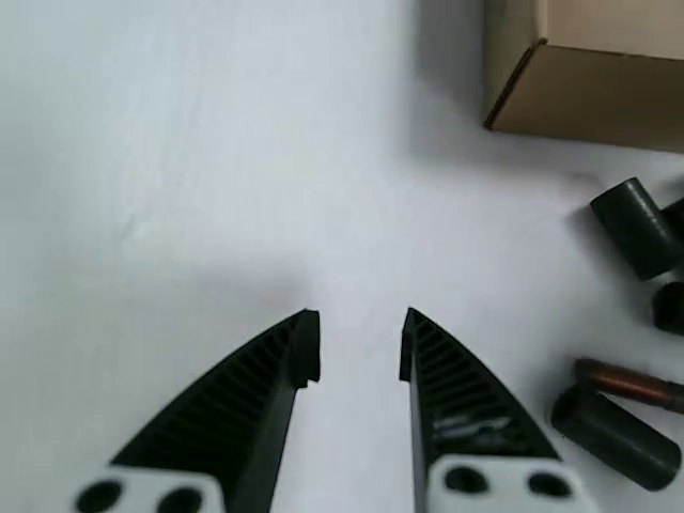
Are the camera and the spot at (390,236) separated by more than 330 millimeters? Nope
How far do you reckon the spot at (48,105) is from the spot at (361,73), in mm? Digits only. 129
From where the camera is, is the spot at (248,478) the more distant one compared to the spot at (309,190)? Nope
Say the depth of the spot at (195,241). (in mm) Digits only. 181
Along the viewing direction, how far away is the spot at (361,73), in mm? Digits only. 207
